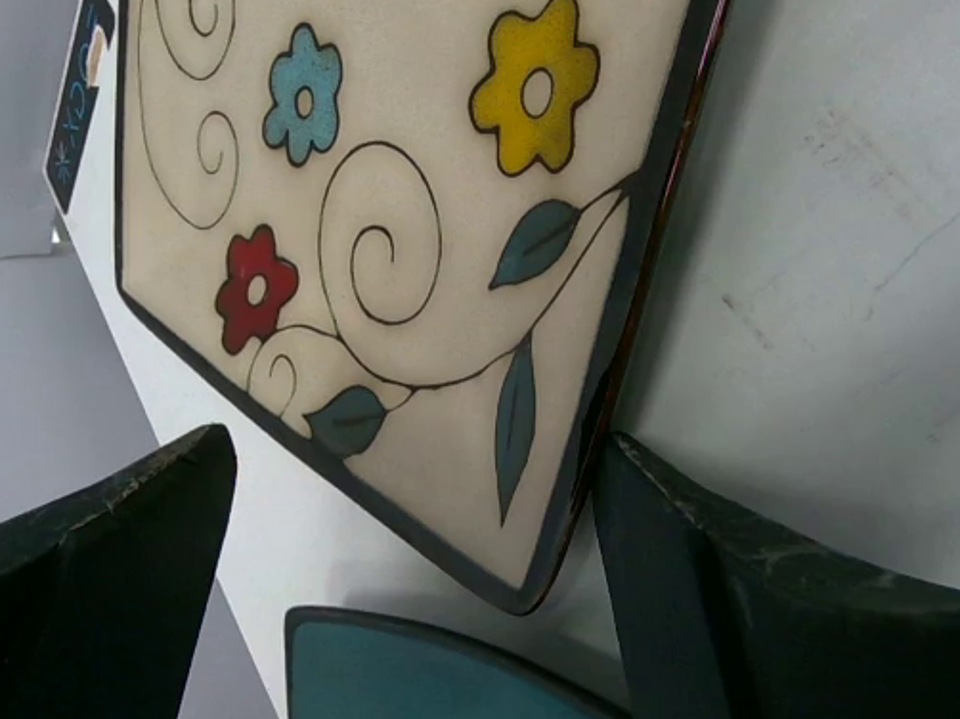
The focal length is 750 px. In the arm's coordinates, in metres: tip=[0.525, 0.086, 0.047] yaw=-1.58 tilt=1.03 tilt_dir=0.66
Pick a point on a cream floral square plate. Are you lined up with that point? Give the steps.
Cream floral square plate: at (406, 109)
Going straight down, the gripper lands at: (474, 430)
Offset right in the image ≈ -0.025 m
Offset up in the image ≈ 0.071 m
Image right, in the arm's axes = (cos(yaw), sin(yaw)) = (cos(-1.58), sin(-1.58)) = (-0.009, -1.000)
Image up, in the arm's axes = (-sin(yaw), cos(yaw)) = (1.000, -0.009)
Move = offset right × image right + offset up × image up = -0.025 × (-0.009, -1.000) + 0.071 × (1.000, -0.009) = (0.071, 0.024) m
New position = tip + move = (0.525, 0.086) + (0.071, 0.024) = (0.596, 0.110) m
Length of the move = √(0.071² + 0.024²) = 0.075 m
Lined up (within 0.02 m)? 0.075 ≥ 0.02, so no
